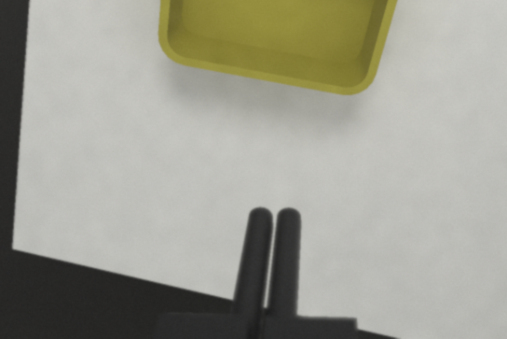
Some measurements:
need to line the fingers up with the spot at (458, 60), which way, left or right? right
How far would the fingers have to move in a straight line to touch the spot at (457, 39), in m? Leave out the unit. 0.322
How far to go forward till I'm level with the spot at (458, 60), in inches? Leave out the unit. 11.6
